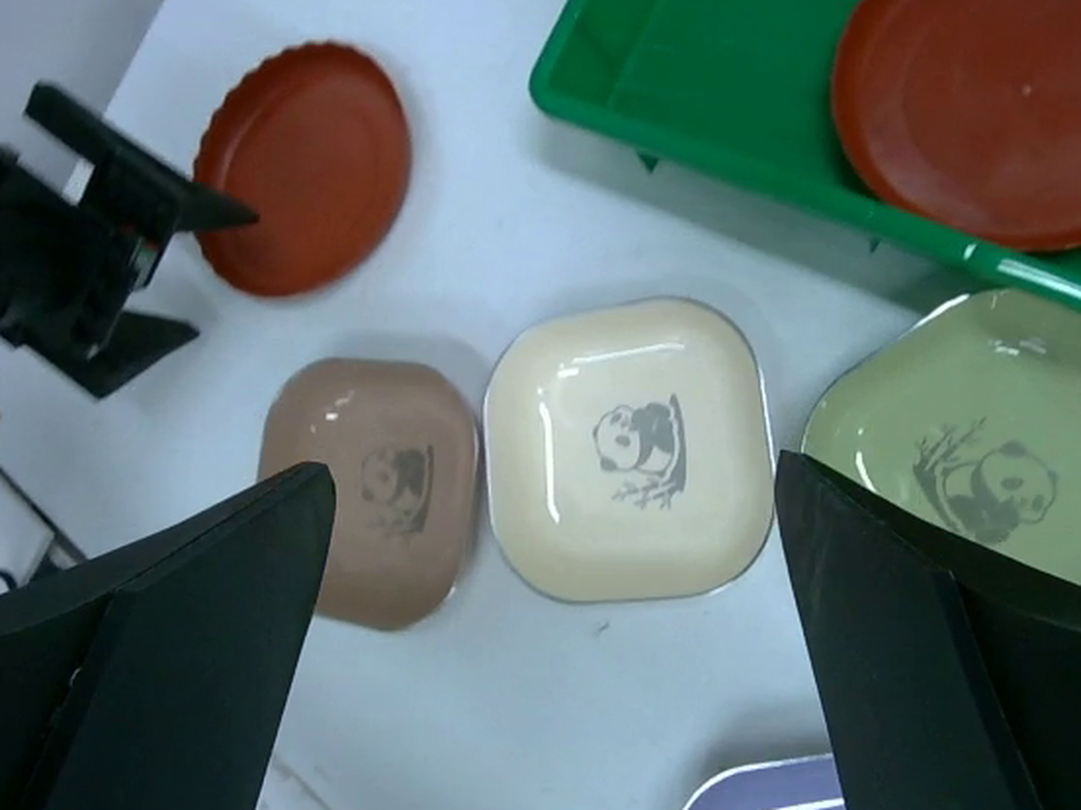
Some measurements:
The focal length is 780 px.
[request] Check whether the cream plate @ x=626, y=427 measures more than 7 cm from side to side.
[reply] Yes.
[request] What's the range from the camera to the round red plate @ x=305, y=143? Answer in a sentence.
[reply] The camera is 51.4 cm from the round red plate @ x=305, y=143.
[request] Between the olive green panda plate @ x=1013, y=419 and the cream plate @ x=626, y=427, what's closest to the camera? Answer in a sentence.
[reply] The olive green panda plate is closest.
